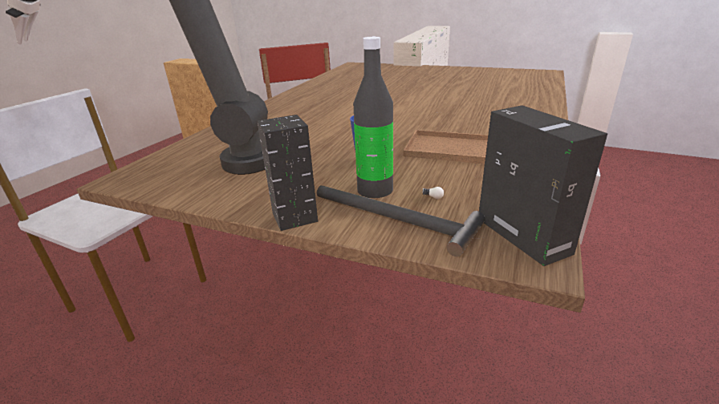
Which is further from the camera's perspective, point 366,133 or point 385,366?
point 385,366

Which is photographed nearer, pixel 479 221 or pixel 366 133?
pixel 479 221

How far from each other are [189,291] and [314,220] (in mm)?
1311

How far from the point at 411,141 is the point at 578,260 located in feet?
1.773

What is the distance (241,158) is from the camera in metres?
0.945

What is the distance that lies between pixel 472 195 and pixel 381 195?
184 mm

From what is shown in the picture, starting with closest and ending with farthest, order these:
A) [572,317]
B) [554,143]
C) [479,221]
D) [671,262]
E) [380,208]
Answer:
[554,143]
[479,221]
[380,208]
[572,317]
[671,262]

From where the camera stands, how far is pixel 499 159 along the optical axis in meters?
0.648

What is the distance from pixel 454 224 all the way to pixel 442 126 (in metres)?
0.576

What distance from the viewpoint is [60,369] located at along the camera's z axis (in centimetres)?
146.4

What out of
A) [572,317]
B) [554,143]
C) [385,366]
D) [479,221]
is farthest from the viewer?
[572,317]

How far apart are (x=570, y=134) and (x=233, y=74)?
2.225ft

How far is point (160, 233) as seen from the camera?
87.99 inches

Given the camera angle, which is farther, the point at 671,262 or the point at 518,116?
the point at 671,262

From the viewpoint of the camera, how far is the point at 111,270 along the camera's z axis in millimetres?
1963

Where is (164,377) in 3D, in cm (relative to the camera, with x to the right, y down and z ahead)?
(-68.2, 61.8, 141.7)

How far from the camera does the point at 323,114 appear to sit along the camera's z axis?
1.339 metres

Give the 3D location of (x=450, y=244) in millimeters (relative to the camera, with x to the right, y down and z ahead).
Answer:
(144, 68, 640)

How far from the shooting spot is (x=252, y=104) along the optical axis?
920 mm

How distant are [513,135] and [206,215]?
576 millimetres

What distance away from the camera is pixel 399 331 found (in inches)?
61.34

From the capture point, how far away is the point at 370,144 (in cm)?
76.7

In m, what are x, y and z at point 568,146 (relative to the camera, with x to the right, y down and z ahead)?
(0.271, -0.072, 0.523)
